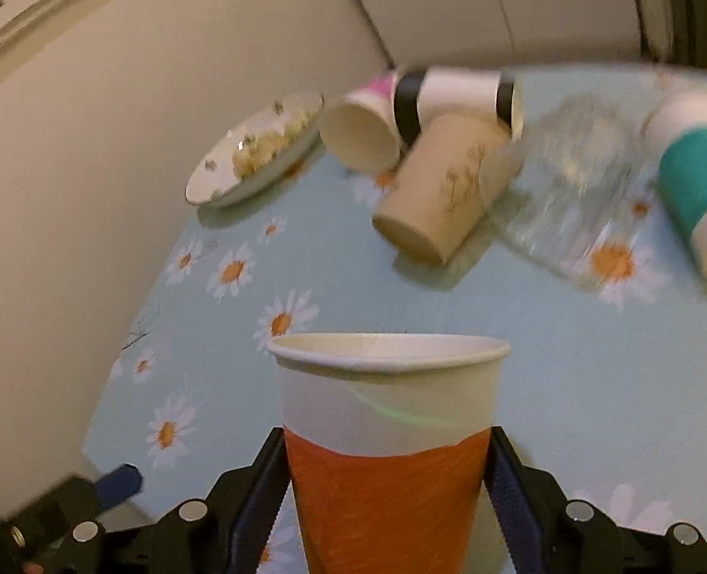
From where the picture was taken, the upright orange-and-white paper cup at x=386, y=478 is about 3 inches away.
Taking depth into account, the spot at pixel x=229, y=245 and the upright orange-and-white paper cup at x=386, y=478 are 14 inches apart.
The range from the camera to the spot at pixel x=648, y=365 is 6 inches.
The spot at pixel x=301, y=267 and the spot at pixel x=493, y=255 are 6 inches apart.
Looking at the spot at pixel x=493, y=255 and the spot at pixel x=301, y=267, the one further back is the spot at pixel x=301, y=267.
